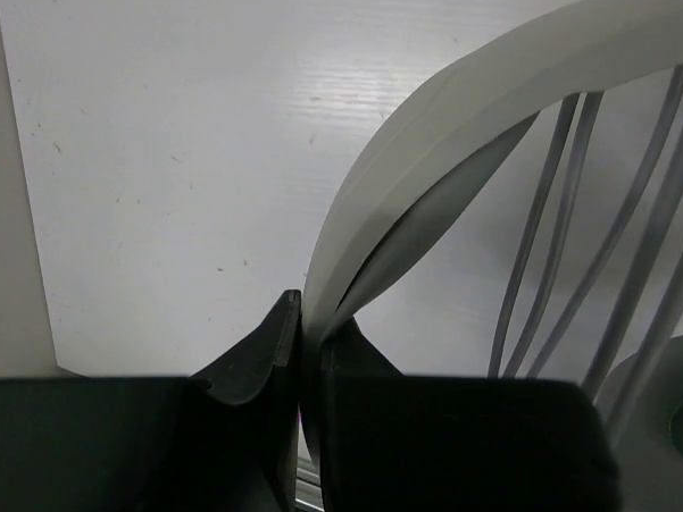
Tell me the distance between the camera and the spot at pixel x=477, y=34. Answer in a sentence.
From where the picture was taken, the spot at pixel x=477, y=34 is about 246 millimetres away.
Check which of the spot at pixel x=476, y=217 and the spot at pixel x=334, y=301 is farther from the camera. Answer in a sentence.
Between the spot at pixel x=476, y=217 and the spot at pixel x=334, y=301, the greater distance from the camera belongs to the spot at pixel x=476, y=217.
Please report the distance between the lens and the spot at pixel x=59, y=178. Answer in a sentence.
Seen from the camera, the spot at pixel x=59, y=178 lies at a depth of 390 millimetres.
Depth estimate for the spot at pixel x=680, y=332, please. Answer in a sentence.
The camera sees the spot at pixel x=680, y=332 at a depth of 252 millimetres.
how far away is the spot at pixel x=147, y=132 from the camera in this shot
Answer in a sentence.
The spot at pixel x=147, y=132 lies at roughly 342 millimetres from the camera.
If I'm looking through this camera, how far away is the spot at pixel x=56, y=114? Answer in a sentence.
The picture puts the spot at pixel x=56, y=114 at a depth of 369 millimetres.
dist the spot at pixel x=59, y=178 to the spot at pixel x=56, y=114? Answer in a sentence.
From the spot at pixel x=59, y=178 to the spot at pixel x=56, y=114 it is 56 millimetres.
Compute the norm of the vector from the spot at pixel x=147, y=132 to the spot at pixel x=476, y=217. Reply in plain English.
Straight-line distance, the spot at pixel x=147, y=132 to the spot at pixel x=476, y=217: 254 millimetres.
